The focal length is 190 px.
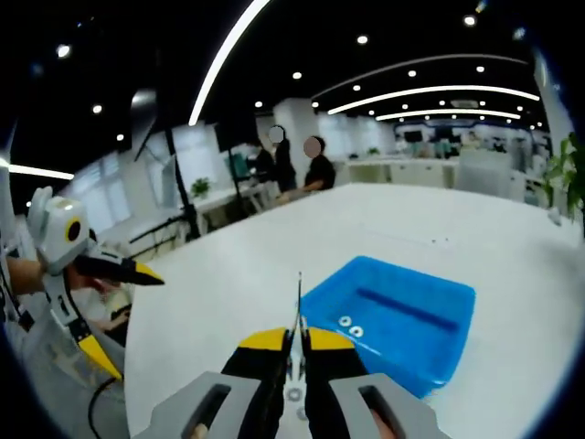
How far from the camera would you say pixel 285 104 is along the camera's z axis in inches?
127.31

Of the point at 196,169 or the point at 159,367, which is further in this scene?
the point at 196,169

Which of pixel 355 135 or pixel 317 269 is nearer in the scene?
pixel 317 269

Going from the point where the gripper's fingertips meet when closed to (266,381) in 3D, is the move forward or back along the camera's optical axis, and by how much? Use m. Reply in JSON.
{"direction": "back", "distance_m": 0.071}

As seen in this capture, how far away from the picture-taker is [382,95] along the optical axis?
10.574ft

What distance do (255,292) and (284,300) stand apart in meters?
0.062

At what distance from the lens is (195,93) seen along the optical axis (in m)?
2.423

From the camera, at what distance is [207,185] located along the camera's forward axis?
9.251 ft

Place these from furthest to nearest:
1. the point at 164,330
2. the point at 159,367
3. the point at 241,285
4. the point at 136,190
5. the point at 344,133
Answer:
the point at 344,133
the point at 136,190
the point at 241,285
the point at 164,330
the point at 159,367

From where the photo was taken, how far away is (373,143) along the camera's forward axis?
15.306ft

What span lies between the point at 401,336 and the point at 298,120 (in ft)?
12.880

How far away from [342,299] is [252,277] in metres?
0.192

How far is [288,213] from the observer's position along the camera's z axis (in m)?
0.742

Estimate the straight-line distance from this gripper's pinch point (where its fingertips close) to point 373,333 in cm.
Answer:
12.2

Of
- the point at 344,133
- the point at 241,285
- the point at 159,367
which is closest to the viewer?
the point at 159,367

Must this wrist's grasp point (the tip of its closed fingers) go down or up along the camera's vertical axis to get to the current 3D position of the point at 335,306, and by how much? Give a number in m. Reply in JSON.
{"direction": "down", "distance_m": 0.034}

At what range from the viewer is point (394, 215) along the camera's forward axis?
20.01 inches

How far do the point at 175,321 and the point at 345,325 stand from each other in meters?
0.281

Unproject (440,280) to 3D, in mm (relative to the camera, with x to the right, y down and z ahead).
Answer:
(163, 53, 168)

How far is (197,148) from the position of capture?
11.334 ft

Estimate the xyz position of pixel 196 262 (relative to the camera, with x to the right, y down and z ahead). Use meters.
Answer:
(-0.276, 0.082, 0.490)

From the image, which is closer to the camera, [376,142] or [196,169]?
[196,169]

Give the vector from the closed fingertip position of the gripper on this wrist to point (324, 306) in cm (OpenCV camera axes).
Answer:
(3.2, 2.8, 9.6)

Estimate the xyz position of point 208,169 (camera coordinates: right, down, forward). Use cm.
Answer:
(-180.9, -132.3, 361.3)

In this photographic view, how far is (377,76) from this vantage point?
2.548m

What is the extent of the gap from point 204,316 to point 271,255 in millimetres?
212

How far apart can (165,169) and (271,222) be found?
0.623m
